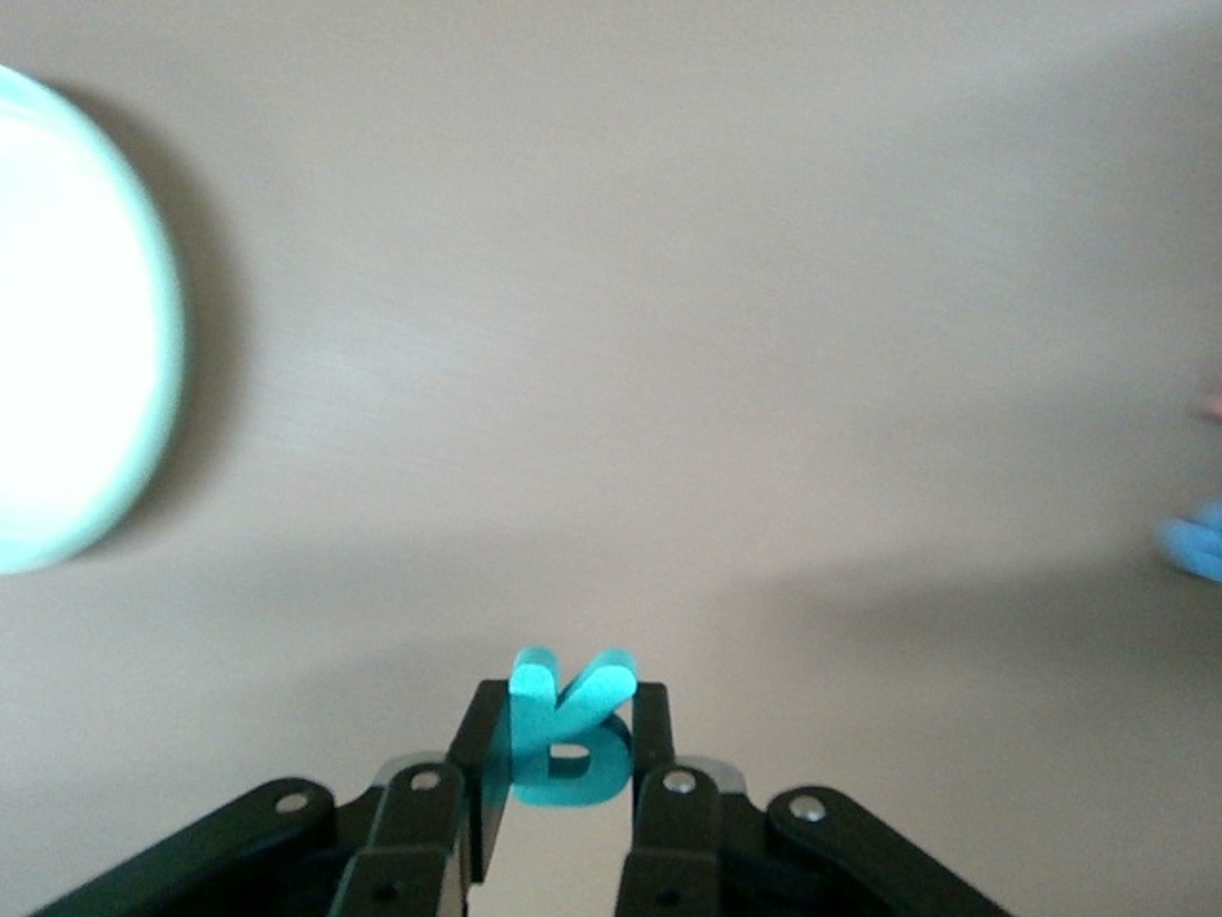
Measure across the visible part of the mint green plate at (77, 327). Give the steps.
Physical span ≈ 15.8 cm
Edge pixels: (93, 125), (93, 543)
Span in the image = 543 − 125 = 418 px
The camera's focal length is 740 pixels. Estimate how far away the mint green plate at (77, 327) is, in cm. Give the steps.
Depth = focal length × physical span ÷ span in the image = 740 × 15.8 ÷ 418 = 28.0 cm
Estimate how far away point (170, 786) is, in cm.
32.0
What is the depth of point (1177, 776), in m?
0.257
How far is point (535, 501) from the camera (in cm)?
27.9
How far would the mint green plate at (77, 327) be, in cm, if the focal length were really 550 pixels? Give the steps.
Depth = focal length × physical span ÷ span in the image = 550 × 15.8 ÷ 418 = 20.8 cm
